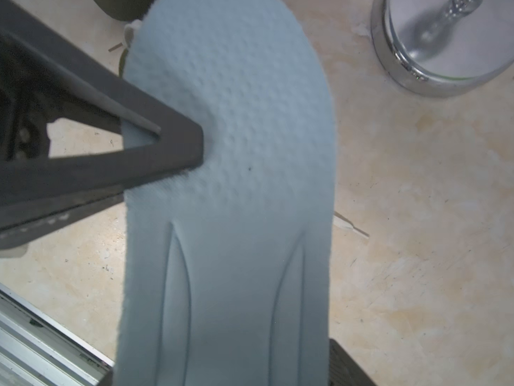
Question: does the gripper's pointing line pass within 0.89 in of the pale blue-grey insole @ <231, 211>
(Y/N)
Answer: N

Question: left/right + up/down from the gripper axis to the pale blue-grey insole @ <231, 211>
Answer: 0.1 in to the left; 2.0 in up

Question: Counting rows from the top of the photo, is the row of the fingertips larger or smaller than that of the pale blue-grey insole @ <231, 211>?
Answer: larger

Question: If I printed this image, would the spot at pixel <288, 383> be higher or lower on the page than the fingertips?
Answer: lower

